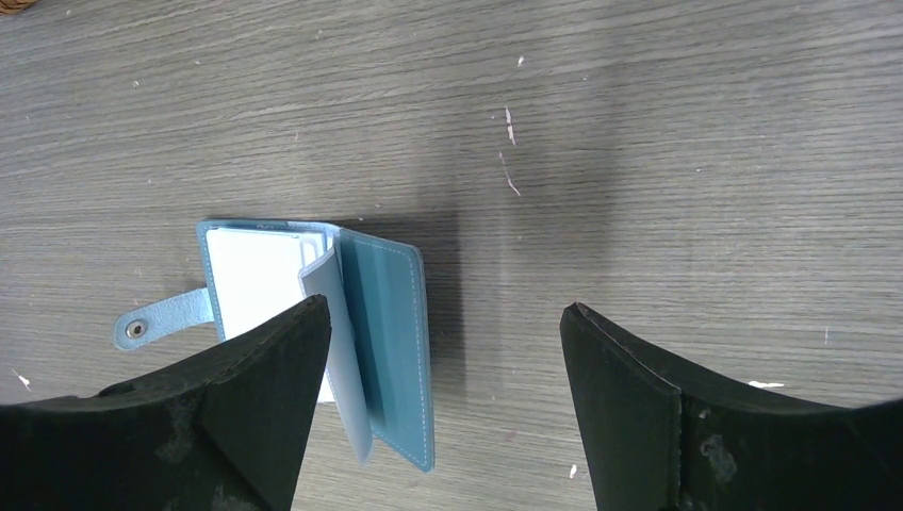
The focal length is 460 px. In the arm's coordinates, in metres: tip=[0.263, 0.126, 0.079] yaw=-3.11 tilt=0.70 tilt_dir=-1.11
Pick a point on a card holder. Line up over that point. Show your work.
Card holder: pixel (359, 268)
Spot straight below the gripper: (497, 258)
Error right in the image ≈ -0.051 m
Error up in the image ≈ 0.000 m
Image right, in the arm's axes = (cos(yaw), sin(yaw)) = (cos(-3.11), sin(-3.11)) = (-1.000, -0.032)
Image up, in the arm's axes = (-sin(yaw), cos(yaw)) = (0.032, -1.000)
Move = error right · image right + error up · image up = -0.051 · (-1.000, -0.032) + 0.000 · (0.032, -1.000) = (0.051, 0.002) m
Goal = tip + move = (0.263, 0.126) + (0.051, 0.002) = (0.314, 0.128) m
Distance to move = √(0.051² + 0.002²) = 0.051 m
Already lined up (within 0.02 m)? 0.051 ≥ 0.02, so no
